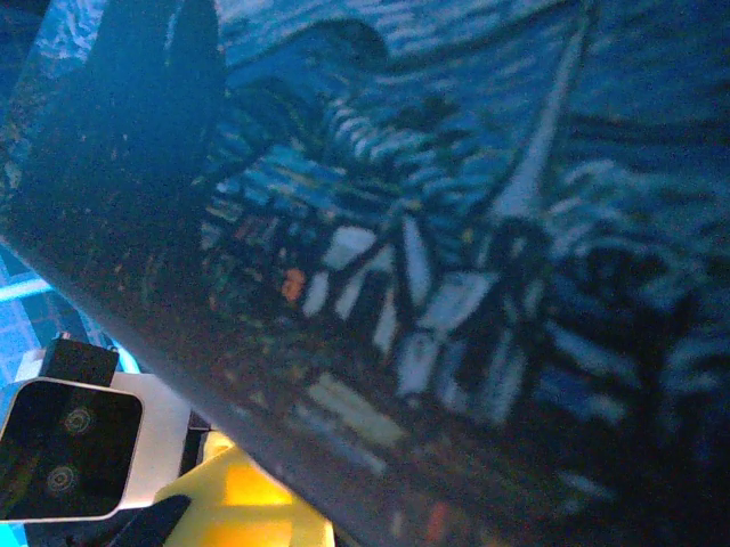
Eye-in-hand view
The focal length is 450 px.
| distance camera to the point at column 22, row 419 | 141 mm |
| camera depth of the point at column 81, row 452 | 151 mm |
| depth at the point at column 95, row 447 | 154 mm |
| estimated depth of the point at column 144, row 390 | 166 mm |
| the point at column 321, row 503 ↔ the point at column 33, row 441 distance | 132 mm |
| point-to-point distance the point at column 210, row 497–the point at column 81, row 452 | 121 mm |
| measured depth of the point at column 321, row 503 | 61 mm |
